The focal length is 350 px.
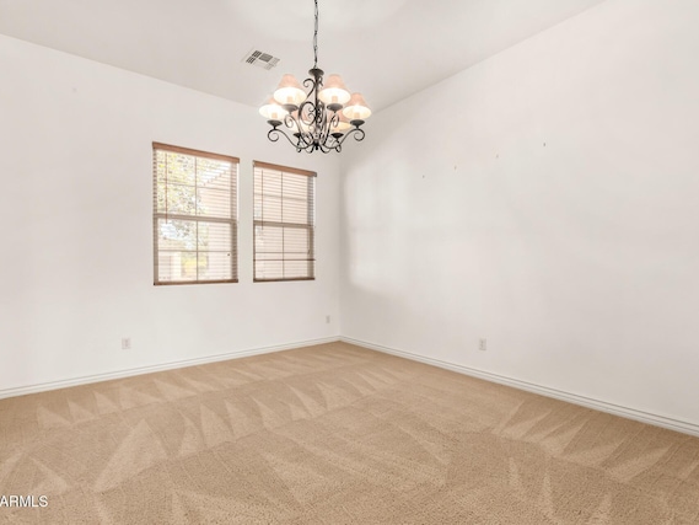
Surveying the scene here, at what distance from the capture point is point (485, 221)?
143 inches

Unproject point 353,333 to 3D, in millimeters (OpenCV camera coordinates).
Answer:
(58, 1056, 5278)

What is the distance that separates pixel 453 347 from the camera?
3.93 meters

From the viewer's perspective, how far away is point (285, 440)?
7.87ft

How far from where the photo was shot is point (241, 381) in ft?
11.8

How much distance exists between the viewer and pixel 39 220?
3341 mm

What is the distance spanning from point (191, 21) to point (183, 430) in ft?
10.8

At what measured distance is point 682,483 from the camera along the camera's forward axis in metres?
1.90

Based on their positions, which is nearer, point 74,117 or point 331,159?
point 74,117

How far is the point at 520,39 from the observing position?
328 centimetres

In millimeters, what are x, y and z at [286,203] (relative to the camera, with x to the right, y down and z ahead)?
(-882, -836, 5027)

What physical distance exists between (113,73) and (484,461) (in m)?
4.81

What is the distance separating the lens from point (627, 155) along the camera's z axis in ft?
8.87

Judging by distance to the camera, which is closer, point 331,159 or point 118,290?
point 118,290

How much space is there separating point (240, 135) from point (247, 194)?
754mm

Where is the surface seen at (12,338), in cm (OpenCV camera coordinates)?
(-303, 68, 324)

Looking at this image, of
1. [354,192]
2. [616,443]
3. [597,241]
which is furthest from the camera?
[354,192]

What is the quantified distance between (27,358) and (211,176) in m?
2.54

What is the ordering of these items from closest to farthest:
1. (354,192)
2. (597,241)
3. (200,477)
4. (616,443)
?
(200,477), (616,443), (597,241), (354,192)

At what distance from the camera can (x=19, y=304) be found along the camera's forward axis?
3.26m

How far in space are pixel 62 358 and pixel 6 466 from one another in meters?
1.56

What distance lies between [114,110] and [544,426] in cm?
489
